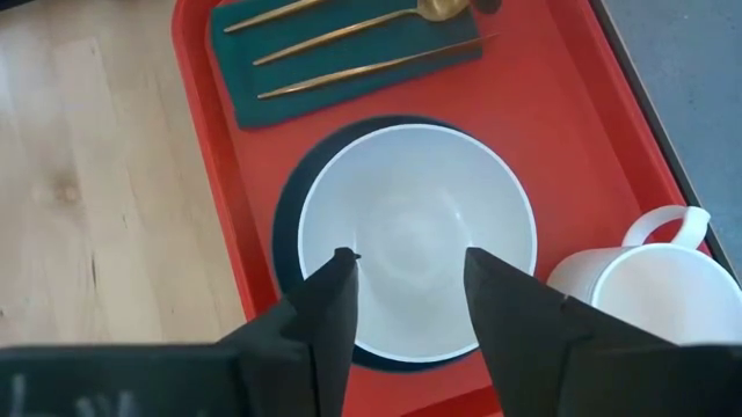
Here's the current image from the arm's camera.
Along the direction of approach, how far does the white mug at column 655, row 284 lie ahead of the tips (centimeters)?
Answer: 9 centimeters
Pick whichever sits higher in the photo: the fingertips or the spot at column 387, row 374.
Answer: the fingertips
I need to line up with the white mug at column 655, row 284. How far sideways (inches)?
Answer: right: 6 inches
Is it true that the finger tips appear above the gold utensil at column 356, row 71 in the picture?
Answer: no
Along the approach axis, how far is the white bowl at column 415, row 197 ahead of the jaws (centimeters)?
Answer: 18 centimeters
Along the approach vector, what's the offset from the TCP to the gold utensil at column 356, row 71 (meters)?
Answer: 0.26 meters
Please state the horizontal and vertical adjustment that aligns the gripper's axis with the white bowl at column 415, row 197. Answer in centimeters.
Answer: right: 3 centimeters, then down: 4 centimeters
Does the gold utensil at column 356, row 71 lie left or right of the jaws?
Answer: left
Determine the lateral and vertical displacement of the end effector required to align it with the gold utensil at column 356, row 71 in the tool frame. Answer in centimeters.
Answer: left: 2 centimeters, then up: 5 centimeters
